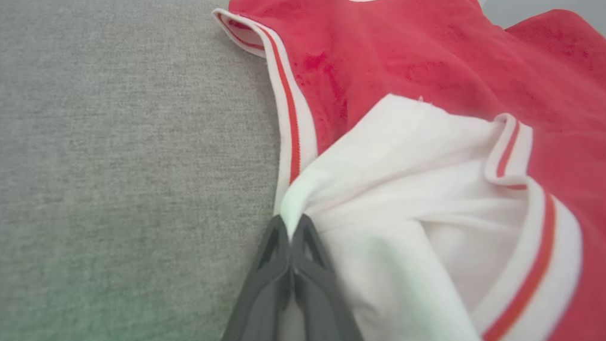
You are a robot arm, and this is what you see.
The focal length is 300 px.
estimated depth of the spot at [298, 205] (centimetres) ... 9.3
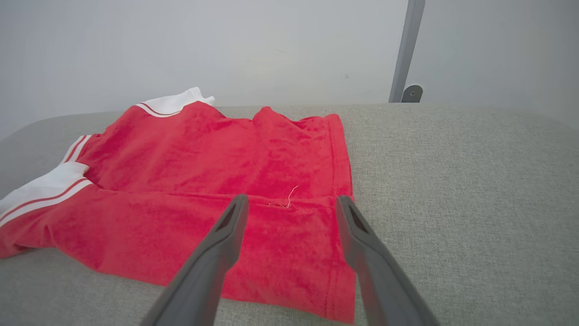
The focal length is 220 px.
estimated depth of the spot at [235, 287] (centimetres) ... 17.8
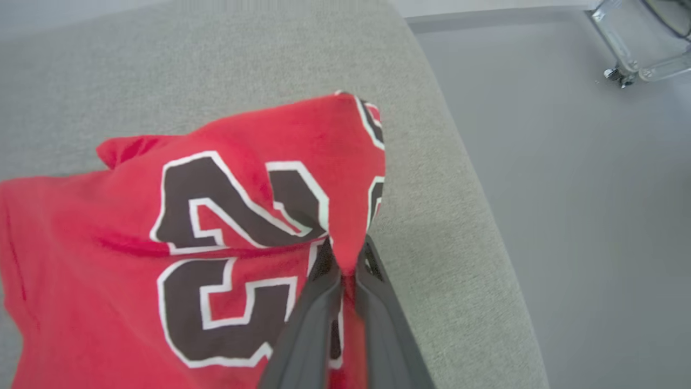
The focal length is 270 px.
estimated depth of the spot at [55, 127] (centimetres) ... 20.2
